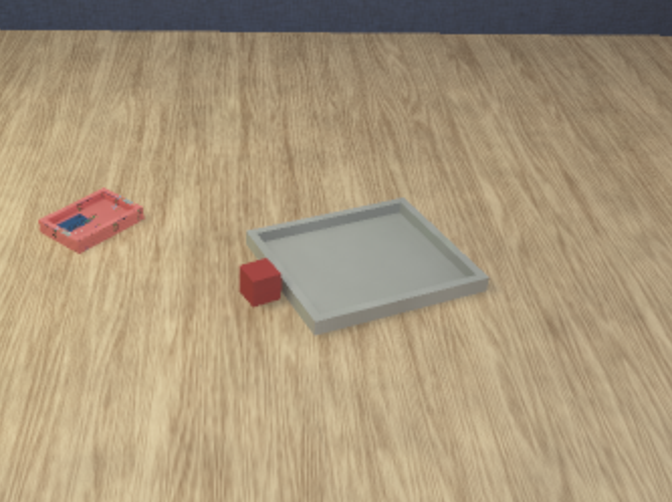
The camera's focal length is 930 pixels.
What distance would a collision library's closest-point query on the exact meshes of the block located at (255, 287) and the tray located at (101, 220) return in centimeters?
14 cm.
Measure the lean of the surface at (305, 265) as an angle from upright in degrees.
90°.
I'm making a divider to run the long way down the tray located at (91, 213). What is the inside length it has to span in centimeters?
7 cm.
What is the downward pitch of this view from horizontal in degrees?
33°.
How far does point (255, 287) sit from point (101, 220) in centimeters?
18 cm.
